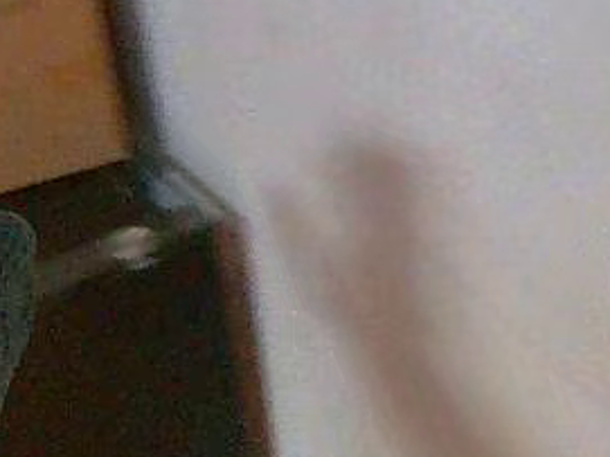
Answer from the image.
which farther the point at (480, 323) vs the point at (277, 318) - the point at (277, 318)
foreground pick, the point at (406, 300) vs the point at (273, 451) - the point at (406, 300)
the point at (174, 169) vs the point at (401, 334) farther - the point at (174, 169)
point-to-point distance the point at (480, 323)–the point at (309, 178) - 0.132 m
